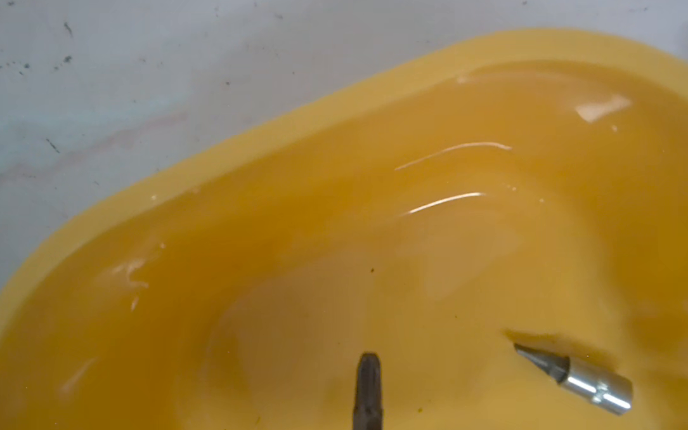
The image puts the storage box at (542, 39) at a depth of 7.5 centimetres.
The distance from the camera to pixel (106, 398) comes out to 10.8 centimetres.
How much farther pixel (494, 181) is than pixel (654, 195) from the camera: 3.5 centimetres.
Of the two, pixel (397, 228) and pixel (285, 30), the farther is pixel (285, 30).
